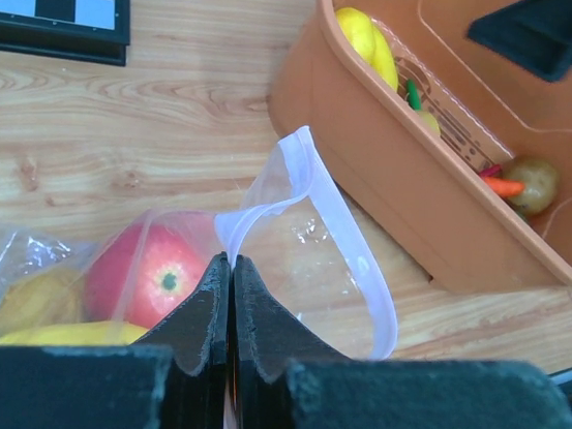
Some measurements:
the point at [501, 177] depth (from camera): 574 millimeters
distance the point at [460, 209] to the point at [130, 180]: 298 millimeters
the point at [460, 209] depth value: 397 millimeters
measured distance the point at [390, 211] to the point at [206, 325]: 395 millimeters
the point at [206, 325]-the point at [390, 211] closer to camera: The point at [206, 325]
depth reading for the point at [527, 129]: 601 millimeters
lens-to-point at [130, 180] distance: 416 millimeters
